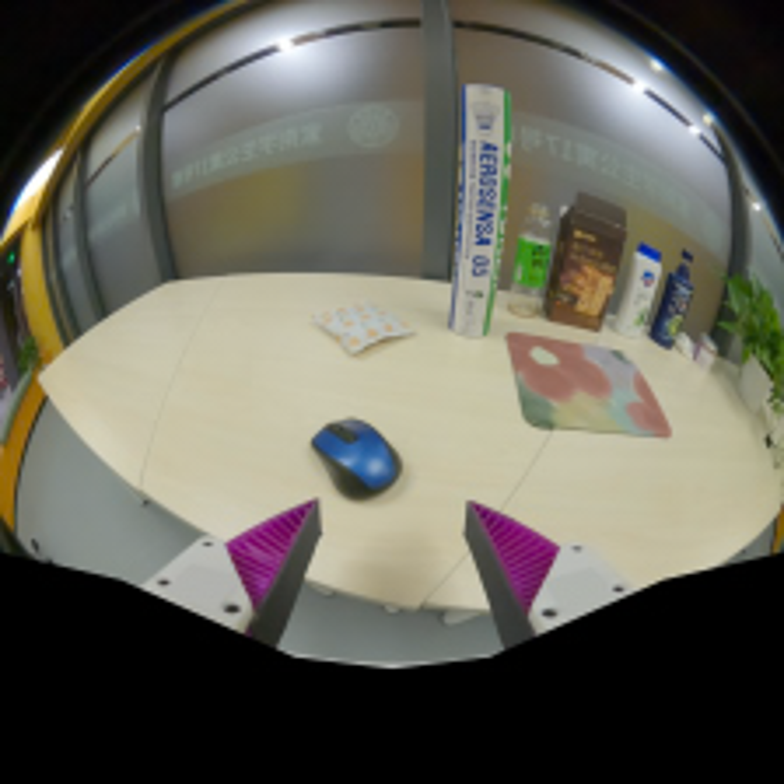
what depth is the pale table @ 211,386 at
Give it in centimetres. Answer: 36.6 centimetres
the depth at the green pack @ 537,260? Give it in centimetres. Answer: 44.0 centimetres
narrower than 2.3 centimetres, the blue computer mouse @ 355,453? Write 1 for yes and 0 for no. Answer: 0
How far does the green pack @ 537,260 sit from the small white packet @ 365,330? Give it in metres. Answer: 0.311 metres
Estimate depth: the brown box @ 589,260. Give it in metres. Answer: 0.410 metres
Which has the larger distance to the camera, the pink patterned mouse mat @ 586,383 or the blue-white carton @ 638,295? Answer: The blue-white carton
